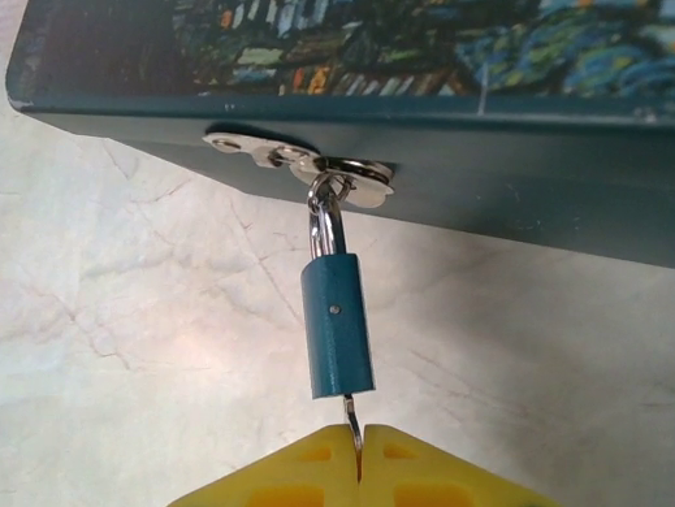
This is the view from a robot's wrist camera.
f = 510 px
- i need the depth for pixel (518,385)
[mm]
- About 112 mm.
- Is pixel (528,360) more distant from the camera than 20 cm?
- No.
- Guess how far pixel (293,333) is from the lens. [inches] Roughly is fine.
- Depth: 6 in.
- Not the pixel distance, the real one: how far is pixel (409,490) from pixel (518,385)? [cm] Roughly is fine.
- I'd say 5 cm.
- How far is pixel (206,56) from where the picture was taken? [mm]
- Close to 77 mm.
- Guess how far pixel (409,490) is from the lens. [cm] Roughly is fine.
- Close to 7 cm.
